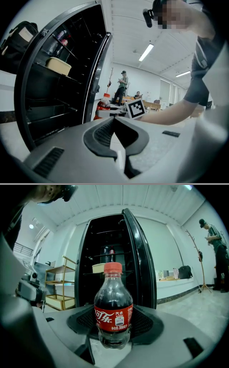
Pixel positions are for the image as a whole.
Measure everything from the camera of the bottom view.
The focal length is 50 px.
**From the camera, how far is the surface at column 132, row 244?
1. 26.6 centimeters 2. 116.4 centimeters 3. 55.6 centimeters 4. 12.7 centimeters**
1. 26.6 centimeters

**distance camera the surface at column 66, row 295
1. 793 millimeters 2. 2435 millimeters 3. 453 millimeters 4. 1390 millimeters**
1. 793 millimeters

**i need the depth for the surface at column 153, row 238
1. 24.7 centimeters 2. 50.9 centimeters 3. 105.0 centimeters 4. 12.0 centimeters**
3. 105.0 centimeters

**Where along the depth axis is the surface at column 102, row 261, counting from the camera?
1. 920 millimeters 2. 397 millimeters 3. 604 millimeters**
3. 604 millimeters

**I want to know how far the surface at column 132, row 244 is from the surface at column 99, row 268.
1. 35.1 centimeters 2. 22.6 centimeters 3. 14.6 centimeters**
2. 22.6 centimeters

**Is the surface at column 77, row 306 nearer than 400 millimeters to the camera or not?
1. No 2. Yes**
2. Yes

